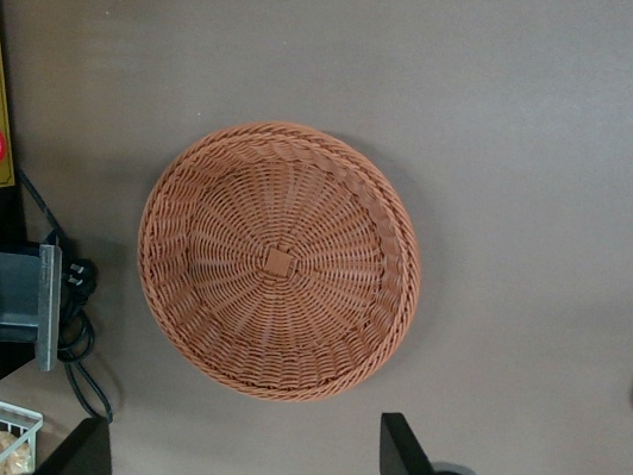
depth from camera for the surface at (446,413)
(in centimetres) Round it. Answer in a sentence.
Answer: I'd estimate 53 centimeters.
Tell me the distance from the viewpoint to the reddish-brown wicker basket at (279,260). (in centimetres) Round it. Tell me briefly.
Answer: Maybe 50 centimeters.
